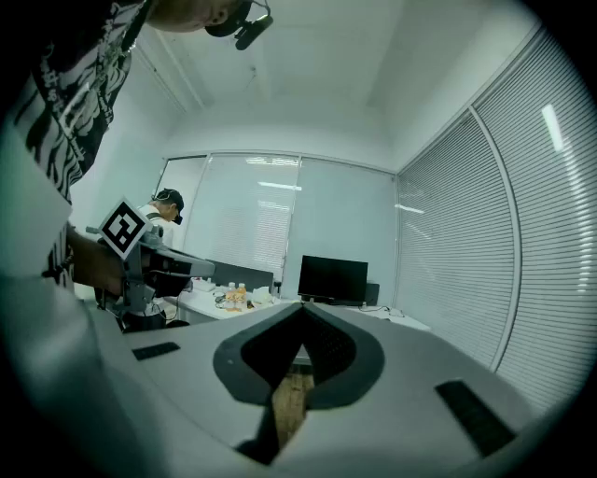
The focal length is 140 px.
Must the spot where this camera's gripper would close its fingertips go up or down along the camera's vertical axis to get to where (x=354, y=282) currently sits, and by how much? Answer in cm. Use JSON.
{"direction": "down", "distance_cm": 39.4}

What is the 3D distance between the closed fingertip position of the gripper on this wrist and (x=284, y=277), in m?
1.372

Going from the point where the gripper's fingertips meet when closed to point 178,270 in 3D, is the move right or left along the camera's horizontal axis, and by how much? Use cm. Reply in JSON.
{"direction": "left", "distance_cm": 17.4}

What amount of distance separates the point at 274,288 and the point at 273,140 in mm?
1884

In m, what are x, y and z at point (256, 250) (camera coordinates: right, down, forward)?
(-0.474, 0.167, 1.467)

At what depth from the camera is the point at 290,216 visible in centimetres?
154.0

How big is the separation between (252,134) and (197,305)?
2.202 m

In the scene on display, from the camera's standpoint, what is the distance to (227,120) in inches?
71.84

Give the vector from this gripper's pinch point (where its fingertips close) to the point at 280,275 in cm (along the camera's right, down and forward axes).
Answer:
(-20.8, 36.9, 130.9)

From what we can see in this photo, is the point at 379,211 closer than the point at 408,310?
No

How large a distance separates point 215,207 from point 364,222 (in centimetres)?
179.8

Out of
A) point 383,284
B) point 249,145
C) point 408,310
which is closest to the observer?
point 408,310

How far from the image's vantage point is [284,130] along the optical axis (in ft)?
5.758

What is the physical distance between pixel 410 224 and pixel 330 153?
1313mm

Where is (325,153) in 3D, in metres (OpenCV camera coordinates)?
(0.315, -1.068, 1.678)

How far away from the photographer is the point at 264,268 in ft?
4.695

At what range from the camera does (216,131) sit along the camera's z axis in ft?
5.877

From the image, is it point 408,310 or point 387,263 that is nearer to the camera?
point 408,310

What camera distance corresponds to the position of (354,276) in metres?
1.256

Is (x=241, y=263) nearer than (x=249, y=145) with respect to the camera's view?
Yes

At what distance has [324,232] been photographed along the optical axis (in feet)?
4.966

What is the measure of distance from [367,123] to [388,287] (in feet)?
7.970

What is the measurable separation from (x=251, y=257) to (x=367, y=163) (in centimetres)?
182.9

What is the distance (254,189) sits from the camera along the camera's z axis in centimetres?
159.9

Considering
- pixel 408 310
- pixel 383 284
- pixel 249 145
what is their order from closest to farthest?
pixel 408 310
pixel 383 284
pixel 249 145

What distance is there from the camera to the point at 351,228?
1.525 meters

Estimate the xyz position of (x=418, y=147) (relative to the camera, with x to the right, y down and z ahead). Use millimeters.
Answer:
(1333, -1002, 1161)
